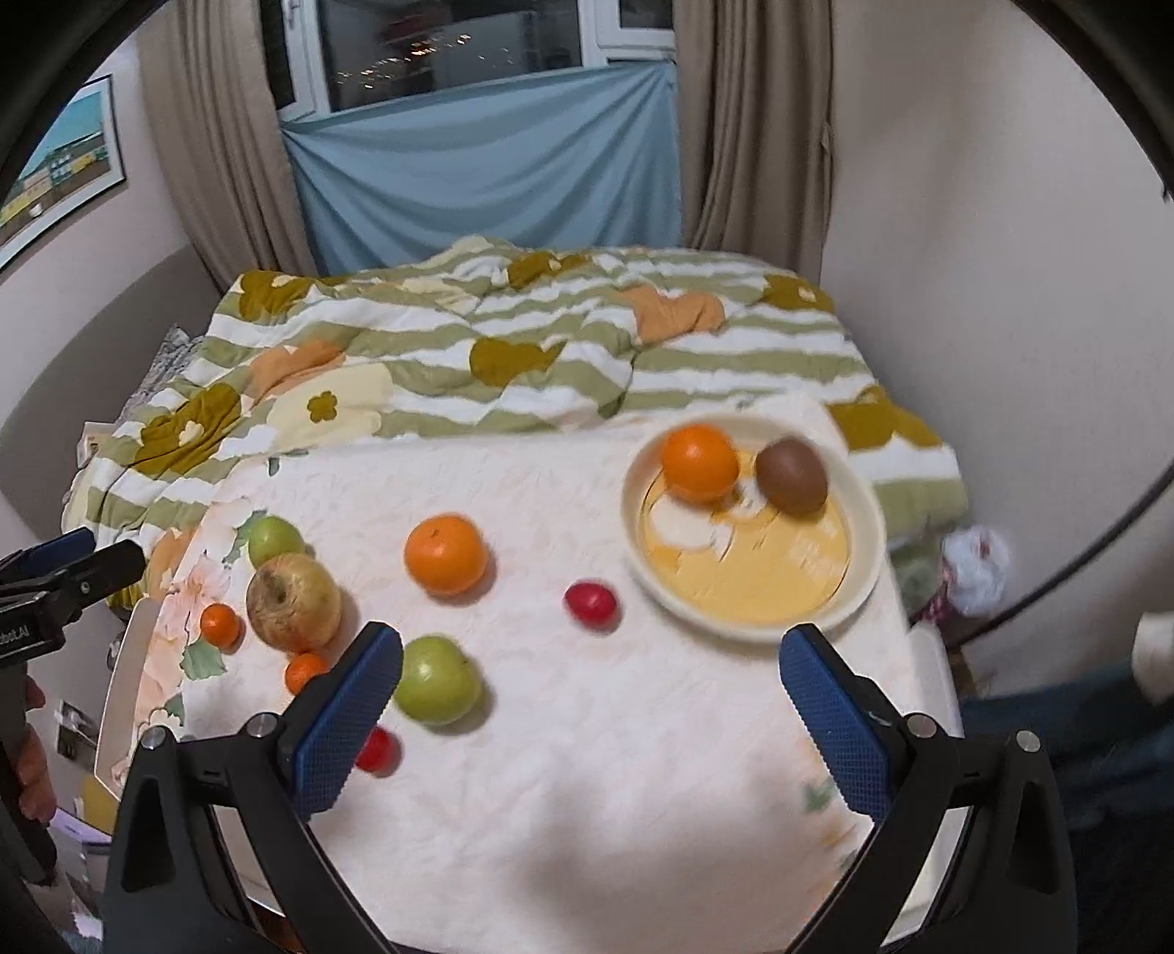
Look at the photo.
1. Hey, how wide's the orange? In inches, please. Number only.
2.3
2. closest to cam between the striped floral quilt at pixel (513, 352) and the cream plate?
cream plate
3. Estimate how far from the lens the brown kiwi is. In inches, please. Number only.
12.0
